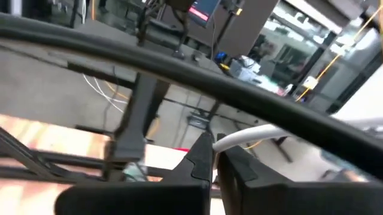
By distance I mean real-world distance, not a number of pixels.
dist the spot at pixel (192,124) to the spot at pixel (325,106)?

About 4.03 m.

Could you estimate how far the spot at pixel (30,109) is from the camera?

The spot at pixel (30,109) sits about 1.52 m away.

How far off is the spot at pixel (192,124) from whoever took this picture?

Looks like 2.49 m.

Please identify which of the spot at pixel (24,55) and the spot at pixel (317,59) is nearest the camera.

The nearer one is the spot at pixel (24,55).

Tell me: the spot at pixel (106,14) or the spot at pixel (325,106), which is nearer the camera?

The spot at pixel (106,14) sits closer.

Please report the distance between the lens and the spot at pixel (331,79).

It's 4.42 m away.

